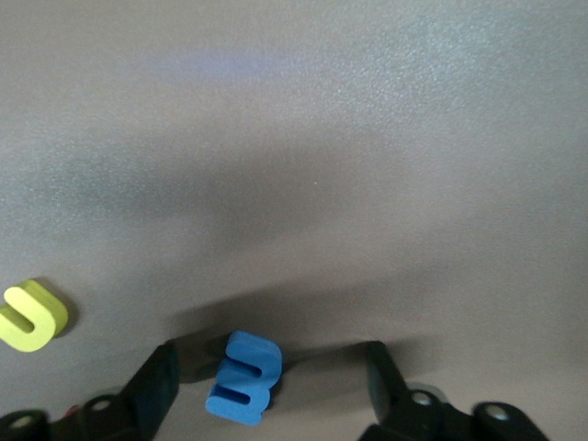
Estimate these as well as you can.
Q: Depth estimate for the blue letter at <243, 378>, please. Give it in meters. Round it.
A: 0.14 meters
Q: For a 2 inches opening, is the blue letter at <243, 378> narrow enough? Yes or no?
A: Yes
